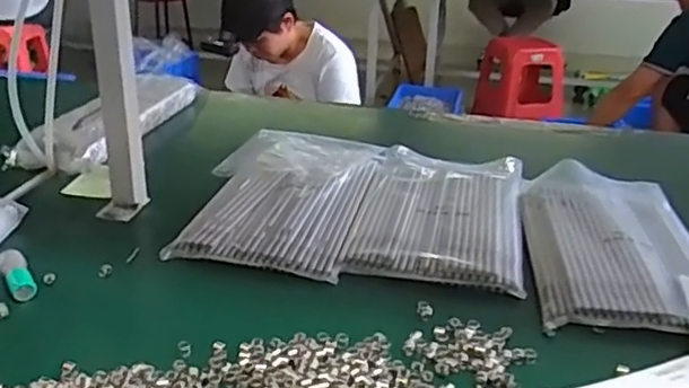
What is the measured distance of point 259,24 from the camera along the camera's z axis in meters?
1.90

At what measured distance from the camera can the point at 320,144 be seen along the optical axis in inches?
38.05

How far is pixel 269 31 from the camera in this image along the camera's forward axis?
1842 millimetres

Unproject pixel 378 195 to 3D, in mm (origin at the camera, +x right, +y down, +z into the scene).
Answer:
(42, 2, 841)

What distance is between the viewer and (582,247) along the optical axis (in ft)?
2.40

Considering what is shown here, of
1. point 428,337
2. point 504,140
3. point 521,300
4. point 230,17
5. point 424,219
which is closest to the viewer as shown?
point 428,337

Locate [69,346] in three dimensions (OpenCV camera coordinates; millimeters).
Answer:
(-232, 129, 586)

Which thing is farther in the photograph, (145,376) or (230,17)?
(230,17)

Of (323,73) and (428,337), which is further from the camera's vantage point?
(323,73)

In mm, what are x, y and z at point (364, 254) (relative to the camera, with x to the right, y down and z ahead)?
(21, 63, 727)

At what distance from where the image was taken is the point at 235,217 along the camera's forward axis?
774 mm

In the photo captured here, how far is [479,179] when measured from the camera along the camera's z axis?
2.927ft

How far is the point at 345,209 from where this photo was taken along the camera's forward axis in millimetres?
807

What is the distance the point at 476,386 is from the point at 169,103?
760mm

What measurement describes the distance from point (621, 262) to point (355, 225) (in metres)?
0.28

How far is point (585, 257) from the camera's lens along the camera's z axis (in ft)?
2.34

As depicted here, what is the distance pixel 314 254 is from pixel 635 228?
360mm

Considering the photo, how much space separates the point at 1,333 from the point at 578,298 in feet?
1.71

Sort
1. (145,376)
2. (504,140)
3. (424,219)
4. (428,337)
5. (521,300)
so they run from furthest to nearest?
(504,140) → (424,219) → (521,300) → (428,337) → (145,376)

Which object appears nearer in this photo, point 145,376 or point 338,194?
point 145,376

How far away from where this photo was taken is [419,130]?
45.05 inches

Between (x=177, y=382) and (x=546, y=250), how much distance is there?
1.322 feet

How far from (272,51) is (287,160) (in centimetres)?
106.9
